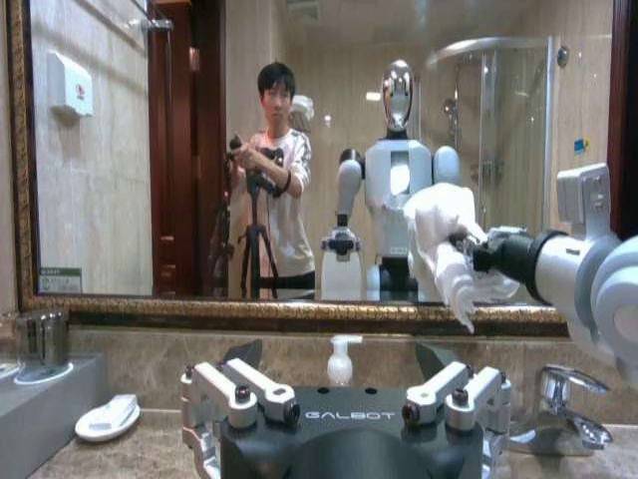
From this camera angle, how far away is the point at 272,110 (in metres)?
1.104

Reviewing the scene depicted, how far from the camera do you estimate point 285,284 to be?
1.129 metres

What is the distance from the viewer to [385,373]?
0.537 metres
